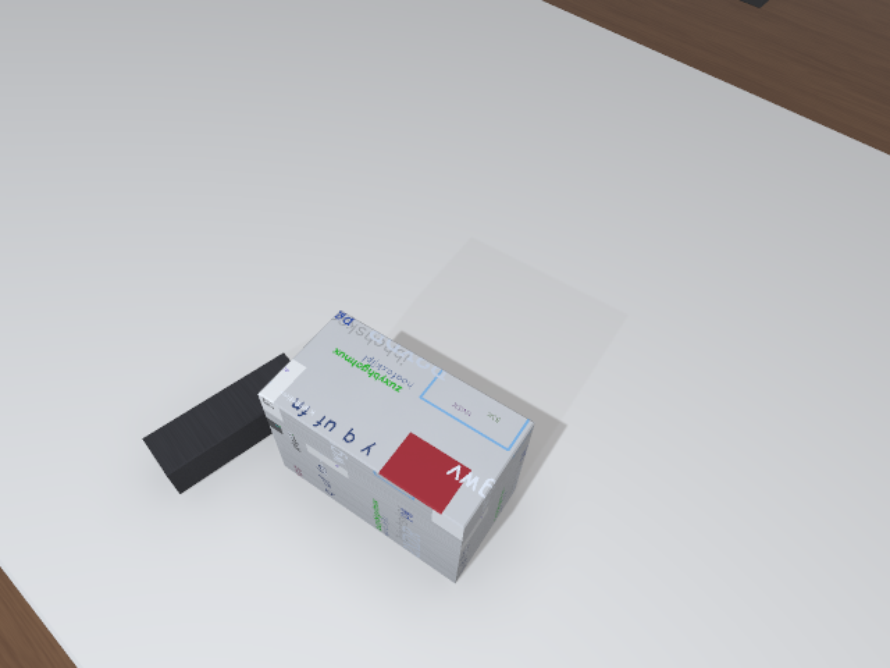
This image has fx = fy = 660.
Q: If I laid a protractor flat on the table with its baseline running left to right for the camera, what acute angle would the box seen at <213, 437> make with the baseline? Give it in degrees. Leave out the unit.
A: 41
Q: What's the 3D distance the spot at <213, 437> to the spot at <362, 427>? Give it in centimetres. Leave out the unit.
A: 9.7
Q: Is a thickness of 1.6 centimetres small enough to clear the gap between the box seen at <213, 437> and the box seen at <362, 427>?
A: Nope
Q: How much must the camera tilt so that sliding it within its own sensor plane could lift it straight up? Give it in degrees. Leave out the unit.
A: 54
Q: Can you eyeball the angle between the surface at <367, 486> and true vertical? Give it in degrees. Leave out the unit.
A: 0
